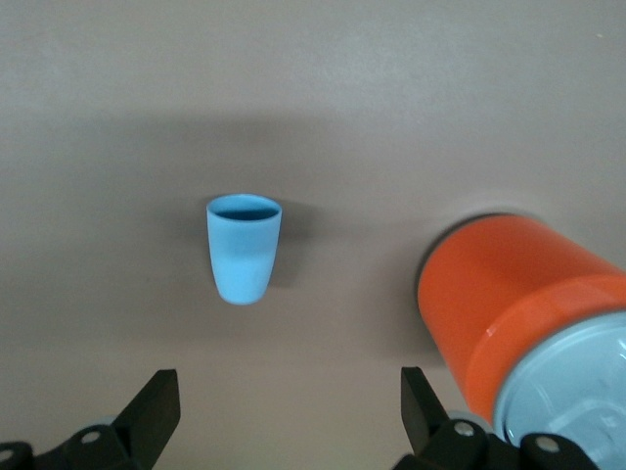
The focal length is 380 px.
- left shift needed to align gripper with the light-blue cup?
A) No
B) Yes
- B
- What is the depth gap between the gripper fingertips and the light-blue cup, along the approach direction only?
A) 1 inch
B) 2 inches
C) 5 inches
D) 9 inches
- D
